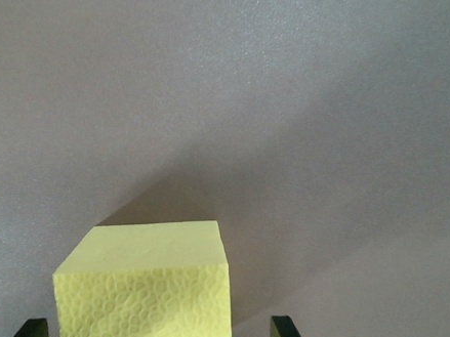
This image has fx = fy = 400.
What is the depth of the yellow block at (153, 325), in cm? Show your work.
Actual size ≈ 5.8 cm
Edges: (61, 330), (230, 321)
Size in the image = √((230 − 61)² + (330 − 321)²) = 169 px
Depth = focal length × actual size ÷ size in the image = 400 × 5.8 ÷ 169 = 13.7 cm
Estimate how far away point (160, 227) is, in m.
0.18
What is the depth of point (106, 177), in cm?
19.1
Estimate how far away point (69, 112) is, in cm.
18.6
